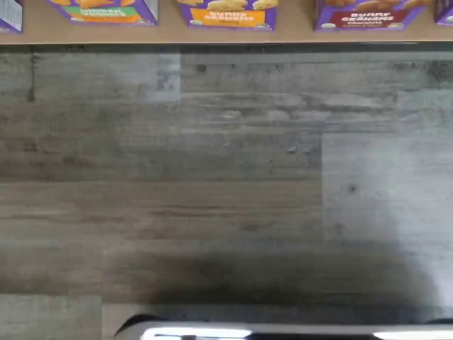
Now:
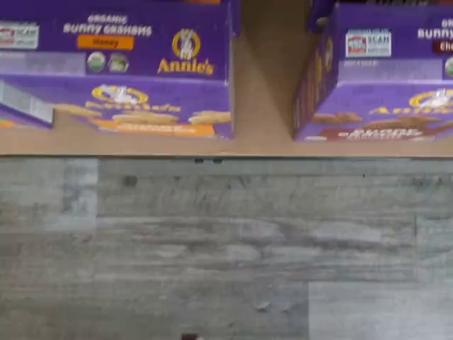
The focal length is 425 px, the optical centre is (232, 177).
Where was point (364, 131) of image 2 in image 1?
[357, 15]
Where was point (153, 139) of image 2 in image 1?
[222, 31]
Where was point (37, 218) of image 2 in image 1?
[141, 93]
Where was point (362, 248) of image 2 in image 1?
[358, 110]
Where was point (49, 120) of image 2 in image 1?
[156, 16]
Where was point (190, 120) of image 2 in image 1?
[253, 4]
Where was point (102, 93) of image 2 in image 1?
out of view
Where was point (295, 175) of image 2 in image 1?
[314, 62]
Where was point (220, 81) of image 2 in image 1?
out of view
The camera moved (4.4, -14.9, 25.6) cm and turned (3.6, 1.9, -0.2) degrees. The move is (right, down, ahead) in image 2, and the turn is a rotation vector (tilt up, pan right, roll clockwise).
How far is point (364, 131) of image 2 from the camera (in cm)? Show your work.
Match in image 1: (357, 15)
Lens distortion: small
Without the rotation = (357, 15) rotated by (-3.6, -1.9, 0.2) degrees = (340, 47)
Parallax in y = 47 - 131 = -84 px
Pixels from centre = 47 - 177 = -130 px
Depth = (focal length * move down - pixels from centre * move ahead) / parallax = (425 * (-14.9) - (-130) * 25.6) / (-84) = (-6332.5 - (-3328)) / (-84) = -3004.5 / (-84) = 35.8 cm
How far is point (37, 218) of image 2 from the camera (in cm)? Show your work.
Match in image 1: (141, 93)
Lens distortion: small
Without the rotation = (141, 93) rotated by (-3.6, -1.9, 0.2) degrees = (127, 120)
Parallax in y = 120 - 218 = -98 px
Pixels from centre = 120 - 177 = -57 px
Depth = (focal length * move down - pixels from centre * move ahead) / parallax = (425 * (-14.9) - (-57) * 25.6) / (-98) = (-6332.5 - (-1459.2)) / (-98) = -4873.3 / (-98) = 49.7 cm
